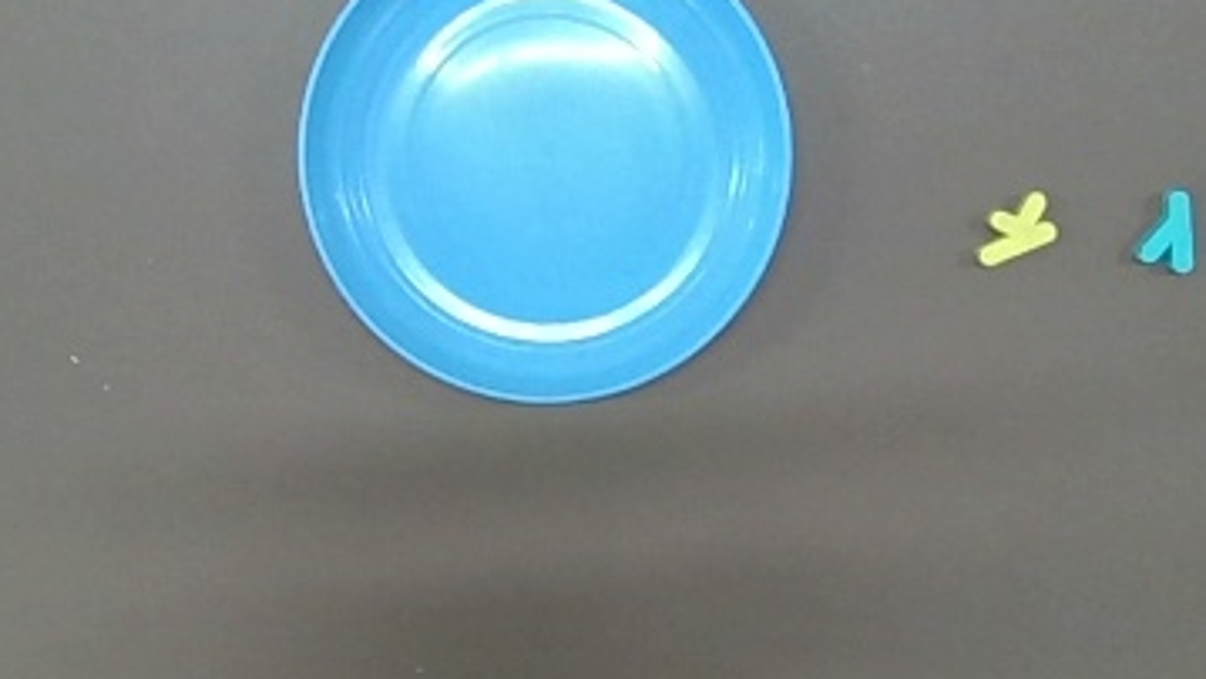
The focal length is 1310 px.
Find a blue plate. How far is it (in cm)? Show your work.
Position in the image: (545, 109)
Edges: (300, 154), (791, 154)
Size in pixels = 791 − 300 = 491 px
Physical size ≈ 19.6 cm
Depth = focal length × physical size / size in pixels = 1310 × 19.6 / 491 = 52.3 cm
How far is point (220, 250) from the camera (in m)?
0.551
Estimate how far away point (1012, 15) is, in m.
0.535
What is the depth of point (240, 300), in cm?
55.4
